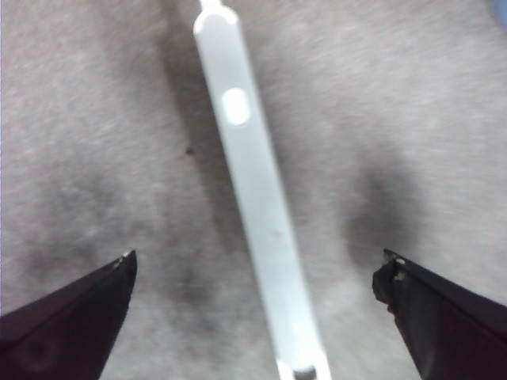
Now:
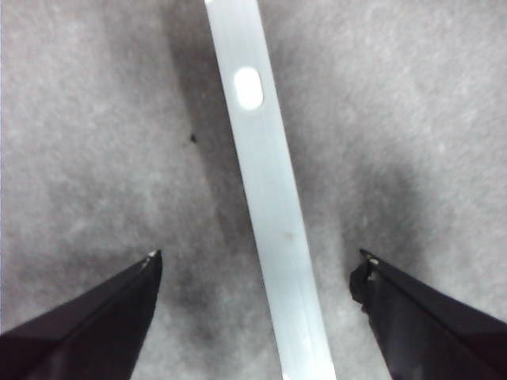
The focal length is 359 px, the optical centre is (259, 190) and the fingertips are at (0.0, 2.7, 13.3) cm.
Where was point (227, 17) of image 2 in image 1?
[215, 46]
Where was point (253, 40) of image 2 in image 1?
[238, 65]
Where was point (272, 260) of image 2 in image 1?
[262, 256]
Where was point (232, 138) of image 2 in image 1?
[222, 150]
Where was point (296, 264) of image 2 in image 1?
[285, 258]
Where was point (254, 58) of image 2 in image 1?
[240, 80]
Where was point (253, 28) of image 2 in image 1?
[237, 53]
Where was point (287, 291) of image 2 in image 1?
[279, 282]
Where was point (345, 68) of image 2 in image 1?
[320, 85]
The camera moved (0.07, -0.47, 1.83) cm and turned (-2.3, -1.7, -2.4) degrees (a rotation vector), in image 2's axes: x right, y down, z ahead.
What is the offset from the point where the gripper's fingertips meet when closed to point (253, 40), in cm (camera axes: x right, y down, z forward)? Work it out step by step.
Match in image 1: (238, 65)
Lens distortion: small
Corrected for the turn = (238, 65) rotated by (2.3, 1.7, 2.4) degrees = (254, 48)
Parallax in y = 48 - 40 = 8 px, too small to triangulate
Depth ≈ 12.6 cm
Right of the camera = (x - centre x) × depth / focal length = (253 - 259) × 12.6 / 359 = -0.2 cm
Down from the camera = (y - centre y) × depth / focal length = (40 - 190) × 12.6 / 359 = -5.3 cm
From the fingertips = (right, down, depth) - fingertips = (-0.2, -5.3, 12.6) - (0.0, 2.7, 13.3) = (-0.2, -8.0, -0.7) cm
Is that point where the fingertips would close? no
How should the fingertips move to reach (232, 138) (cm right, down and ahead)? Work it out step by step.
Match in image 1: (222, 150)
Lens distortion: small
Corrected for the turn = (222, 150) rotated by (2.3, 1.7, 2.4) degrees = (235, 134)
Parallax in y = 134 - 138 = -4 px, too small to triangulate
Depth ≈ 14.9 cm
Right of the camera = (x - centre x) × depth / focal length = (232 - 259) × 14.9 / 359 = -1.1 cm
Down from the camera = (y - centre y) × depth / focal length = (138 - 190) × 14.9 / 359 = -2.2 cm
From the fingertips = (right, down, depth) - fingertips = (-1.1, -2.2, 14.9) - (0.0, 2.7, 13.3) = (-1.1, -4.9, 1.6) cm
Is that point where the fingertips would close? no
